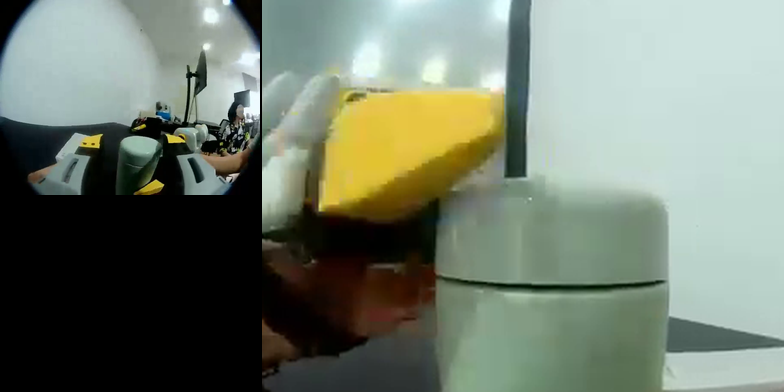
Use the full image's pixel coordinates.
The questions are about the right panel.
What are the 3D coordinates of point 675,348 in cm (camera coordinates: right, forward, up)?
(21.3, 44.2, -20.6)

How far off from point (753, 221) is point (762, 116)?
183mm

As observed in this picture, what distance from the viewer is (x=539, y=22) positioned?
1.06 metres

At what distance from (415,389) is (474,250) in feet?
1.04

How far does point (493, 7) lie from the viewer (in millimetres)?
1079

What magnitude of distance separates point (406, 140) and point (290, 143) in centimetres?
11.0

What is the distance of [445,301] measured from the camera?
0.08 meters

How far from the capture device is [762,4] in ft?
1.64

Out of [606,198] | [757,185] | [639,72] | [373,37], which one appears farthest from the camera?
[373,37]

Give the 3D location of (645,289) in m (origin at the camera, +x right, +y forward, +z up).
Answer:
(0.025, 0.069, -0.019)

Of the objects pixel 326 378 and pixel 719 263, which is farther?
pixel 719 263

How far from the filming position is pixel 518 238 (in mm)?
67

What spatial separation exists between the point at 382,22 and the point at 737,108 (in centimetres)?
88.6

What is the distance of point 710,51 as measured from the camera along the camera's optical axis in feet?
1.95

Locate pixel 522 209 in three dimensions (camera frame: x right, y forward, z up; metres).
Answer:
(0.000, 0.067, -0.002)

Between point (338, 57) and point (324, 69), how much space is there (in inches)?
1.89

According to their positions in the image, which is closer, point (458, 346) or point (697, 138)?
point (458, 346)

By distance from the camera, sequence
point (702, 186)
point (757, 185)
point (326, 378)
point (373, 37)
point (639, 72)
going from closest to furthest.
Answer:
point (326, 378)
point (757, 185)
point (702, 186)
point (639, 72)
point (373, 37)

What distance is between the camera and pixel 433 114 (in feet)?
0.23

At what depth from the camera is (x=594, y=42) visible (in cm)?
86.0

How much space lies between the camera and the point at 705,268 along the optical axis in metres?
0.58

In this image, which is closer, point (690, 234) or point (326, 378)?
point (326, 378)

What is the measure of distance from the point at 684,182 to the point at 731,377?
19.72 inches
